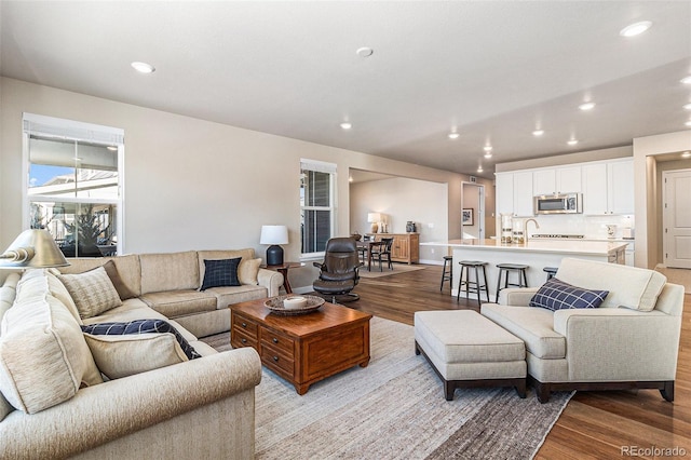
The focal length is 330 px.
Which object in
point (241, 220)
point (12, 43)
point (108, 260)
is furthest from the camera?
point (241, 220)

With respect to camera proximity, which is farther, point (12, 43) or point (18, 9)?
point (12, 43)

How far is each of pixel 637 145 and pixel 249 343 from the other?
6.84 m

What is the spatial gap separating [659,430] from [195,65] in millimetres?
4268

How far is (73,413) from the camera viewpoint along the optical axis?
1080mm

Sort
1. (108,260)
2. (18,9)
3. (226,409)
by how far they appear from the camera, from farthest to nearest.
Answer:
(108,260) > (18,9) > (226,409)

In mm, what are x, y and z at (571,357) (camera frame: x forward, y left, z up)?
(2188, -1516, -857)

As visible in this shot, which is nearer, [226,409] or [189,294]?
[226,409]

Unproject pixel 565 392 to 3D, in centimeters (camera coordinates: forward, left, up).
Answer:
(235, -158, -117)

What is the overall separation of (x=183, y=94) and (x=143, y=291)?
223cm

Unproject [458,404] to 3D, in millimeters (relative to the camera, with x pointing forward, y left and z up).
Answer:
(2219, -767, -1185)

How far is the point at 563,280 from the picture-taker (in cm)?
299

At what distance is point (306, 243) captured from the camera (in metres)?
5.88

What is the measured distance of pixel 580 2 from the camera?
211 centimetres

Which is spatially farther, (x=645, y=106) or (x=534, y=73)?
(x=645, y=106)

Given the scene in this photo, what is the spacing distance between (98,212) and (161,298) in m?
1.42

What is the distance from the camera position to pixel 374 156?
684cm

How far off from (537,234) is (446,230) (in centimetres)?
236

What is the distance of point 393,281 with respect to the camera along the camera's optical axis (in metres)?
6.93

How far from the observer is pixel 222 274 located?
402cm

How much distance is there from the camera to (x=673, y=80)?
3.30 meters

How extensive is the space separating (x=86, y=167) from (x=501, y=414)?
186 inches

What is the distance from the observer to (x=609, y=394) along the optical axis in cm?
231
